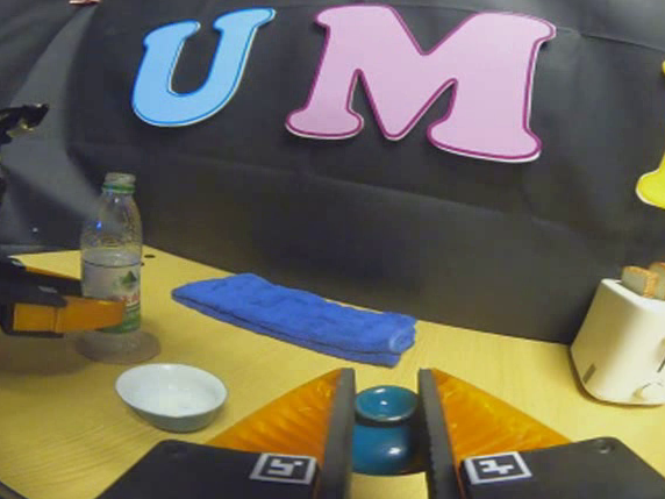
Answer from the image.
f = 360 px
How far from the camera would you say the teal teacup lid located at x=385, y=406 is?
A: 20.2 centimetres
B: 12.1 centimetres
B

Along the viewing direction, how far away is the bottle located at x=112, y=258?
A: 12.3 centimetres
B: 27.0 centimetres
B

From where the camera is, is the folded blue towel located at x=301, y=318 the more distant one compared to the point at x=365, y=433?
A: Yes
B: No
A

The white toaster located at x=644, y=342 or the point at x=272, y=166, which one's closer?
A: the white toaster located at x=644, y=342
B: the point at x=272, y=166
A

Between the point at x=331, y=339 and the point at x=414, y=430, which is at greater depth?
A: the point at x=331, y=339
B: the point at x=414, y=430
A

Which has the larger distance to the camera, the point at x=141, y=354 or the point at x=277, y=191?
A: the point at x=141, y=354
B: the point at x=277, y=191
B

